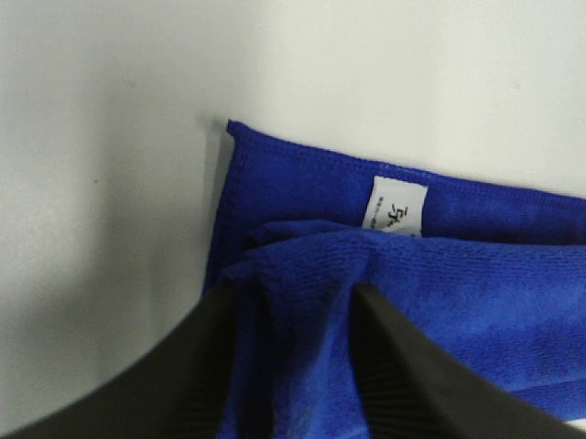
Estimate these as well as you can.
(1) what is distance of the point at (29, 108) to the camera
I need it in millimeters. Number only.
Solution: 129
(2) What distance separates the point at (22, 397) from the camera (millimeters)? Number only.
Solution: 132
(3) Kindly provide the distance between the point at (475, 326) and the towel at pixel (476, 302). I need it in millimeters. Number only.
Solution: 11
